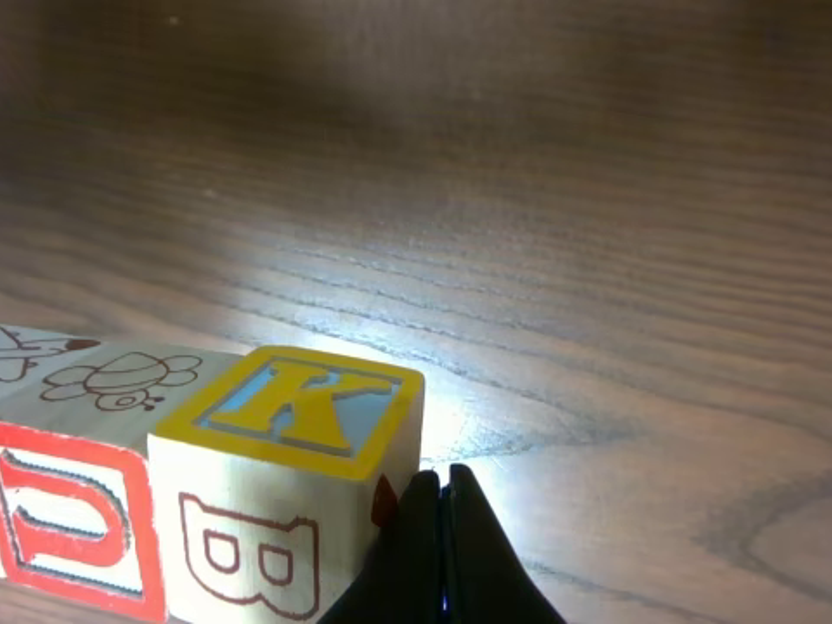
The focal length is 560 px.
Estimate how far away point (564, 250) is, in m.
0.189
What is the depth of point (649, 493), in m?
0.201
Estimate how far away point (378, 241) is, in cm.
19.7
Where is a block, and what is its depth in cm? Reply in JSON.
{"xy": [297, 435], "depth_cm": 8.1}
